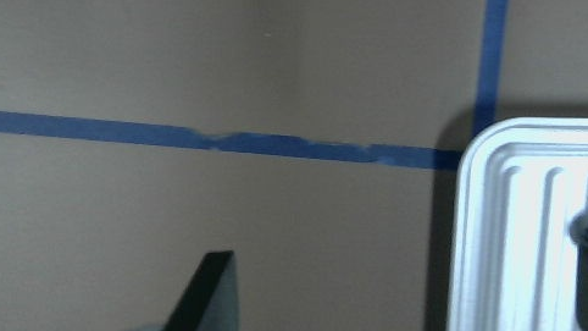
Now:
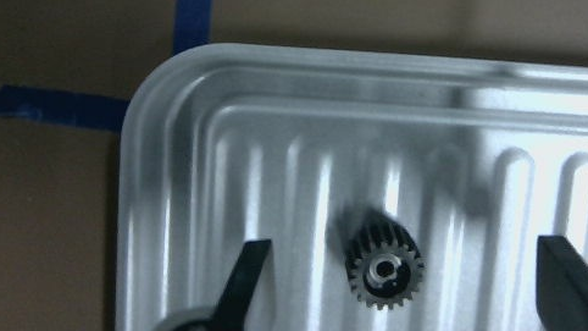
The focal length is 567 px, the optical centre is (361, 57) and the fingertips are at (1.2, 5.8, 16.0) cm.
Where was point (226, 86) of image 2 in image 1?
[517, 141]
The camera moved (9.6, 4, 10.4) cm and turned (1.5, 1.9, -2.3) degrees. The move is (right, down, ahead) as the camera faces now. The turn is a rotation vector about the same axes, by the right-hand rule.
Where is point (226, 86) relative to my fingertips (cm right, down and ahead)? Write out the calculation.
Match in image 1: (517, 141)
Lens distortion: small
With the camera's turn undone = (517, 141) rotated by (-1.5, -1.9, 2.3) degrees = (494, 161)
Disparity in x = 494 − 226 = 268 px
Pixels from centre = 494 − 361 = 133 px
Depth = (focal length × move right − pixels from centre × move ahead) / disparity = (567 × 9.6 − 133 × 10.4) / 268 = (5443.2 − 1383.2) / 268 = 4060 / 268 = 15.1 cm
Right of the camera = (x − centre x) × depth / focal length = (226 − 361) × 15.1 / 567 = -3.6 cm
Down from the camera = (y − centre y) × depth / focal length = (86 − 57) × 15.1 / 567 = 0.8 cm
From the fingertips = (right, down, depth) − fingertips = (-3.6, 0.8, 15.1) − (1.2, 5.8, 16.0) = (-4.8, -5.0, -0.9) cm
If I closed now, would that point be between the fingertips? no
